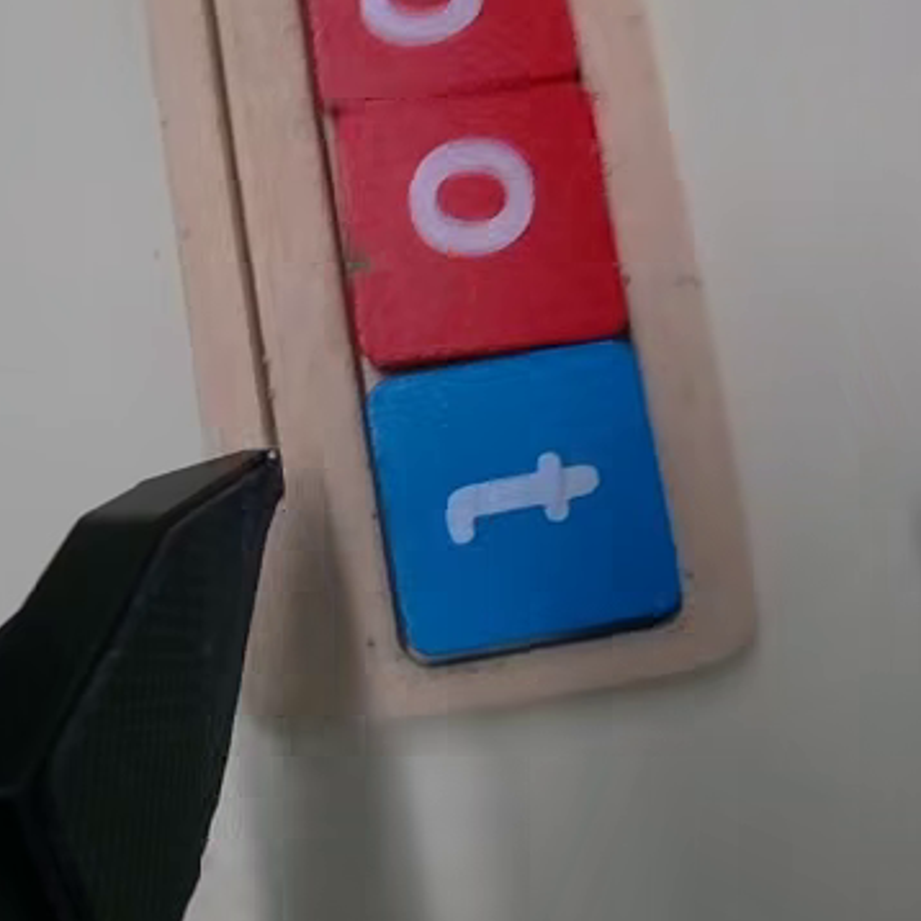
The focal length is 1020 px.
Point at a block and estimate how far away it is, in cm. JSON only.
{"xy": [526, 528], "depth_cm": 11.7}
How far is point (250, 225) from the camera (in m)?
0.12
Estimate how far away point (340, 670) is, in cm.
11.7
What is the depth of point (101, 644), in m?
0.06
